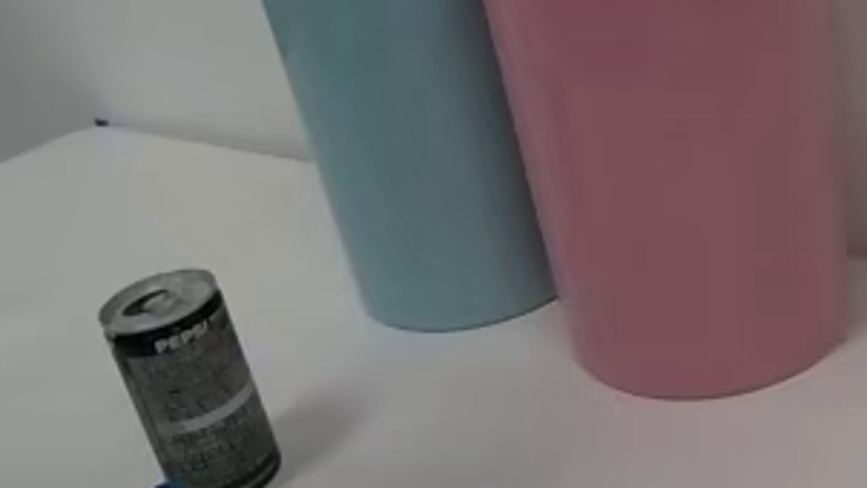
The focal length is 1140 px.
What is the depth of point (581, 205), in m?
0.514
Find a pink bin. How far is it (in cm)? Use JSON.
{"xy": [681, 127], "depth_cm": 47.9}
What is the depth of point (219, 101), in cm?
98.2
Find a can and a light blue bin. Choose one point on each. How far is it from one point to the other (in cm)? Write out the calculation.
Can: at (190, 388), depth ≈ 49.8 cm
Light blue bin: at (406, 104), depth ≈ 57.9 cm
Gap in the image plane ≈ 15.4 cm
Depth gap = 57.9 − 49.8 = 8.1 cm
Straight-line distance = √(gap in the image plane² + depth gap²) = √(15.4² + 8.1²) = 17.4 cm
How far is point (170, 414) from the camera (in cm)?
50.0
